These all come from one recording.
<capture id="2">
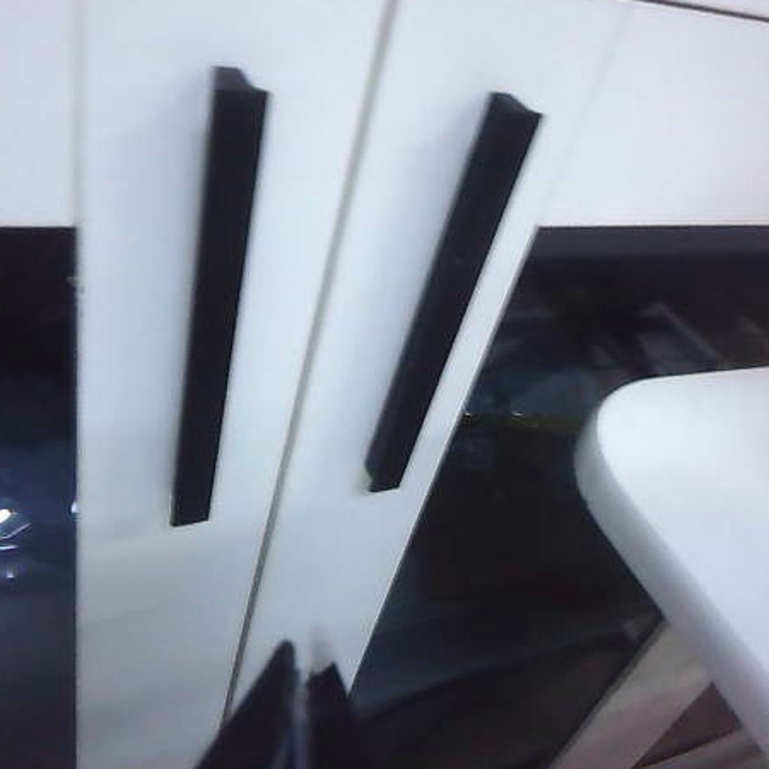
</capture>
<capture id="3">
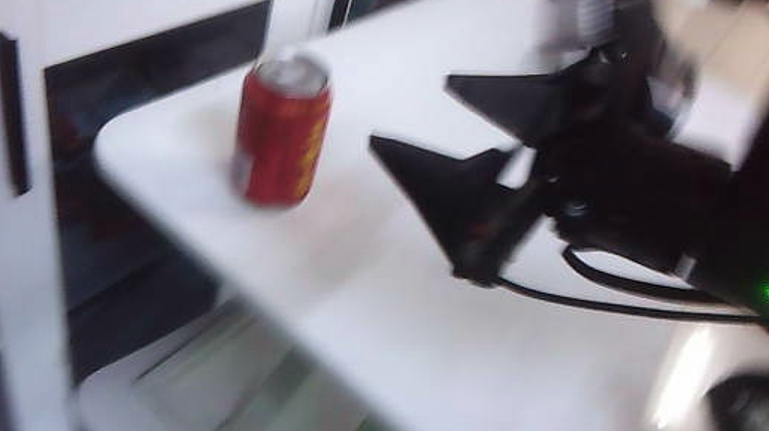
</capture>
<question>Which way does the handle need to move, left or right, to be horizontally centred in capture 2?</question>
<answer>Left</answer>
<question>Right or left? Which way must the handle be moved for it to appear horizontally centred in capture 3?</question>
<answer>Right</answer>
